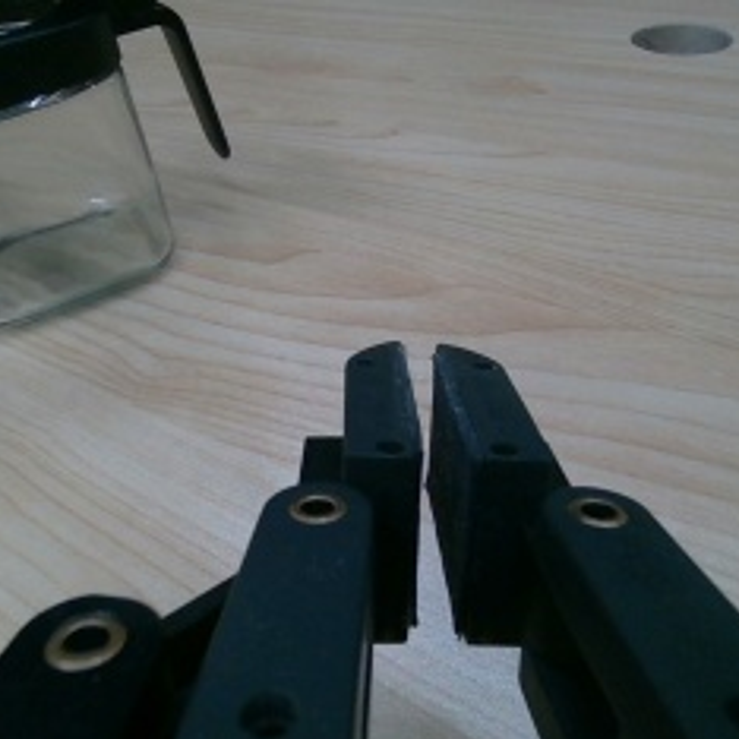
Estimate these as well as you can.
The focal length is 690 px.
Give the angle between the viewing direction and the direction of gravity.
47 deg

